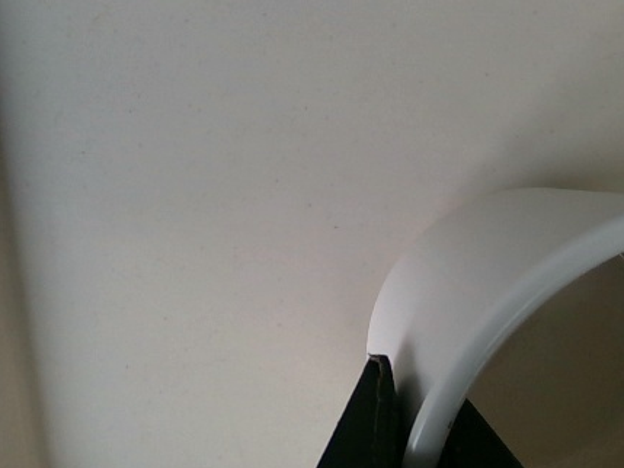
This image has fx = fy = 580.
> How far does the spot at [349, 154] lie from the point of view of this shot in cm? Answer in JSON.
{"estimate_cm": 16.8}
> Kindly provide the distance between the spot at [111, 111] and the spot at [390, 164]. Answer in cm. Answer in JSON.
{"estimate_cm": 8.1}
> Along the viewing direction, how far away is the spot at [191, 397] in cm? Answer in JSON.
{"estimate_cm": 17.1}
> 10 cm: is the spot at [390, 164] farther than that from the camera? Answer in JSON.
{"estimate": true}
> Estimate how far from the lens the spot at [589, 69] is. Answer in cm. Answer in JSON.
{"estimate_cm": 16.7}
